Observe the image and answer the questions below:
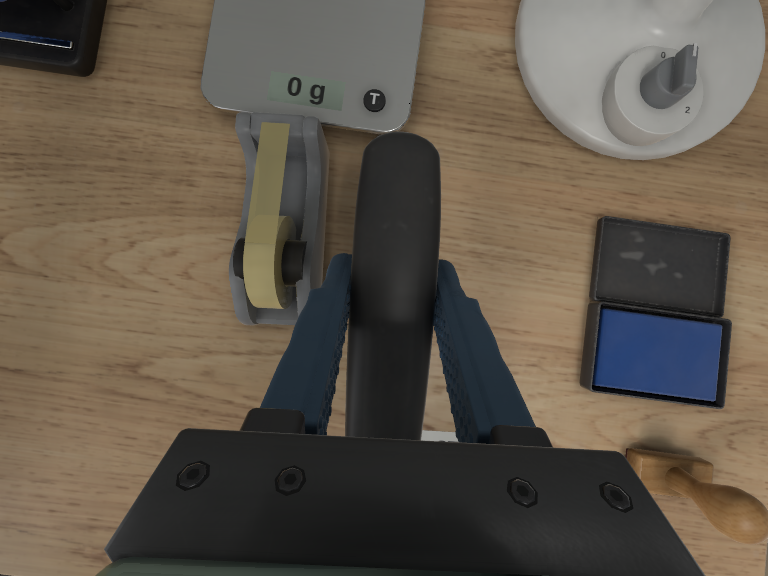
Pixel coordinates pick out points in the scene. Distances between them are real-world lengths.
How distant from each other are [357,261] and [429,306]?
1.34 inches

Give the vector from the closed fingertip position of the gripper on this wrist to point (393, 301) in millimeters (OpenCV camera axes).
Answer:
(0, 13, -35)

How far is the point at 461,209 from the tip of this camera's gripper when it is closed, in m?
0.146

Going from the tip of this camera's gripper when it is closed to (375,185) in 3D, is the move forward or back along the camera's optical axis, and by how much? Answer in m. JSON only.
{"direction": "back", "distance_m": 0.034}

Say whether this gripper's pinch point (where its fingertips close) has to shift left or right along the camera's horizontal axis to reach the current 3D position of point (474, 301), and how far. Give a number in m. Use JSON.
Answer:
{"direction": "right", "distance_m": 0.031}

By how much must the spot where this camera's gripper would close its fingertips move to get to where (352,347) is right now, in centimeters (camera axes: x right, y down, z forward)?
(-1.7, 3.2, -3.0)

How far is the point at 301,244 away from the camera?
0.233m

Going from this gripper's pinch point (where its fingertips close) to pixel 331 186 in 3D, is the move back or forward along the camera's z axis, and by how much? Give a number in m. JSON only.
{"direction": "forward", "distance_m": 0.117}

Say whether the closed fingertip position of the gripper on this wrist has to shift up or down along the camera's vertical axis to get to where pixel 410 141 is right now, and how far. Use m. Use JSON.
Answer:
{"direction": "up", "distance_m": 0.051}

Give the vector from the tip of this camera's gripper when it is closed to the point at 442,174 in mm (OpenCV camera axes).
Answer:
(46, -89, 120)

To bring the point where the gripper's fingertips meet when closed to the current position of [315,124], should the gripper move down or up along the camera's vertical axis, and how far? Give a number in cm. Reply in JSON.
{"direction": "up", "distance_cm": 10.4}

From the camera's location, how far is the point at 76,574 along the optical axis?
0.268 m

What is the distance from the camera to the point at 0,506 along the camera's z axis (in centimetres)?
26.9

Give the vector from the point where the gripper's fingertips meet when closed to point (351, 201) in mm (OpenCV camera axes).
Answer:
(-31, -65, 117)

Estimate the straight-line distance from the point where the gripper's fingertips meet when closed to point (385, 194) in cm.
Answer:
4.5

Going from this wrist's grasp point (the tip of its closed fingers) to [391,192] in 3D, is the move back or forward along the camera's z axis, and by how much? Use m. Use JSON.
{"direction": "back", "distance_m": 0.035}

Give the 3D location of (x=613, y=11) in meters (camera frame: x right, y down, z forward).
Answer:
(0.178, -0.215, 0.262)

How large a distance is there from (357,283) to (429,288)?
0.029m

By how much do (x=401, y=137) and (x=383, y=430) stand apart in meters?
0.121

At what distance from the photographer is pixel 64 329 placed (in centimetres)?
27.6
